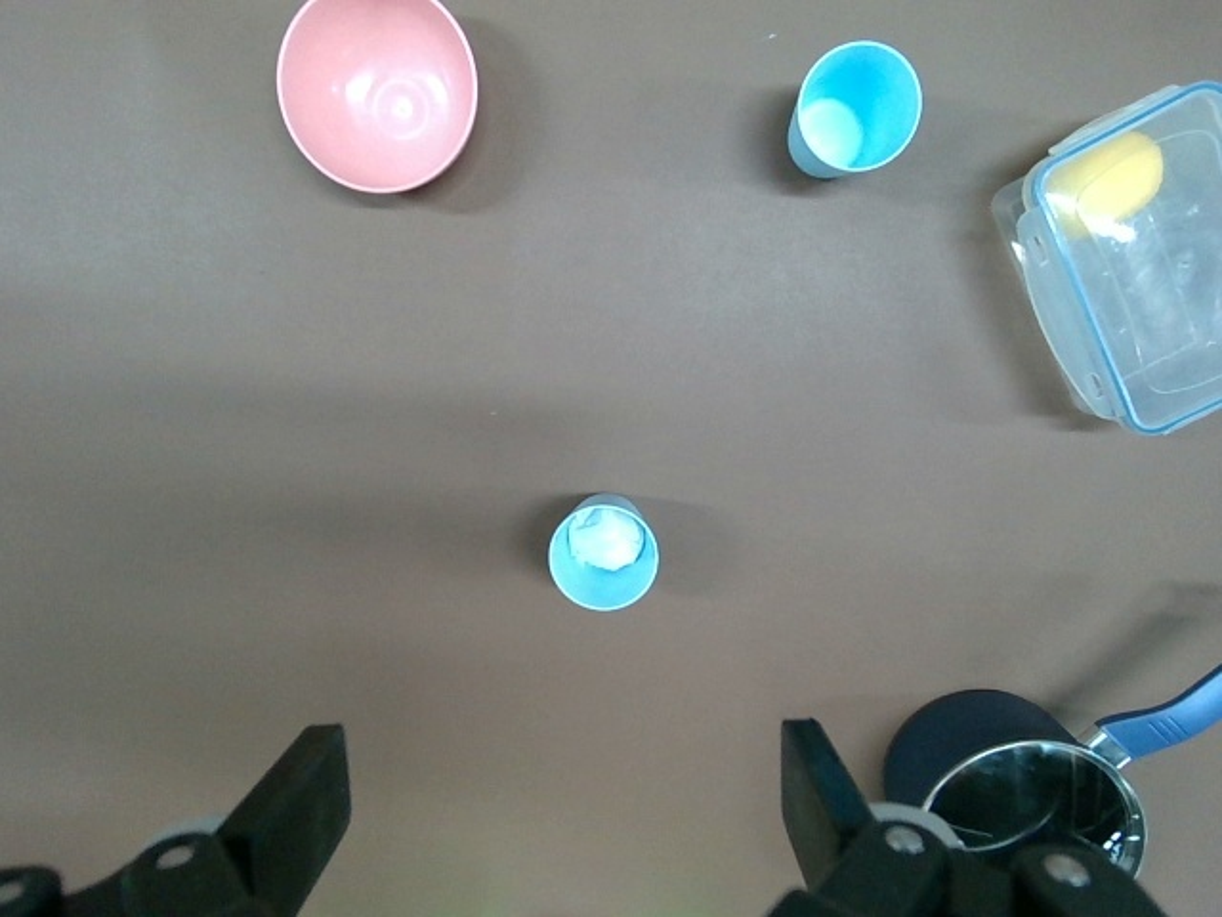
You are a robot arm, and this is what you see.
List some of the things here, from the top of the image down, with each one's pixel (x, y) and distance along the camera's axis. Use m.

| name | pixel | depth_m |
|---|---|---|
| pink bowl | [380, 96] | 0.516 |
| blue plastic cup | [860, 106] | 0.510 |
| yellow object | [1096, 191] | 0.470 |
| clear plastic container | [1114, 237] | 0.479 |
| white crumpled object | [611, 539] | 0.577 |
| blue plastic cup | [604, 556] | 0.579 |
| saucepan with blue handle | [997, 767] | 0.571 |

